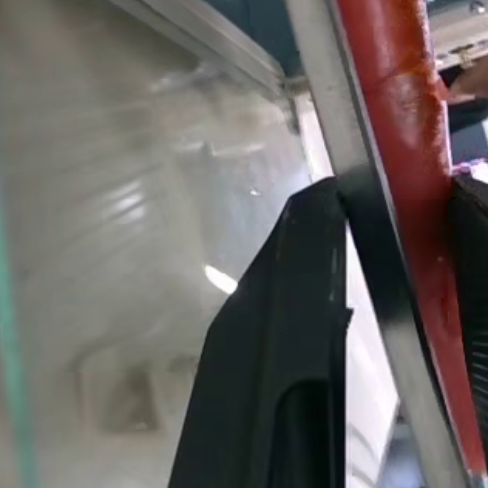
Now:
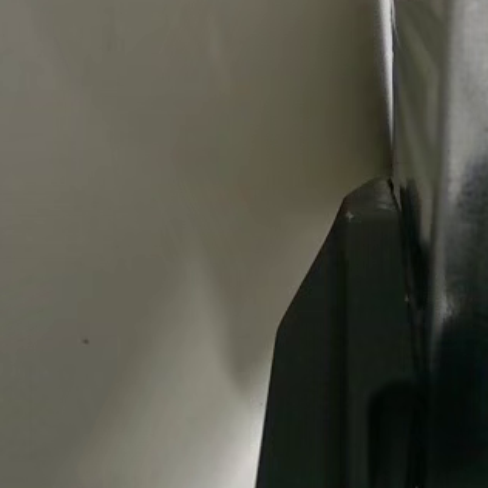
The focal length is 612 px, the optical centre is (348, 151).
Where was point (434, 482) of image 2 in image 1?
out of view
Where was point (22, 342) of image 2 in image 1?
out of view
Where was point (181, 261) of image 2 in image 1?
out of view
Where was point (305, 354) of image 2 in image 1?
on the gripper
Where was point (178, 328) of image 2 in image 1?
out of view
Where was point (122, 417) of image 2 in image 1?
out of view
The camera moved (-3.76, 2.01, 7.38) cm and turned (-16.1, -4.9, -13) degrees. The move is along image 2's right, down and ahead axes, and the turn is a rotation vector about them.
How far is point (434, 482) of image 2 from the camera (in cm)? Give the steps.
Match in image 1: out of view, so can't triangulate
Depth ≈ 6.1 cm
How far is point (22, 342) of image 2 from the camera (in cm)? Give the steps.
Match in image 1: out of view, so can't triangulate
Depth ≈ 6.9 cm
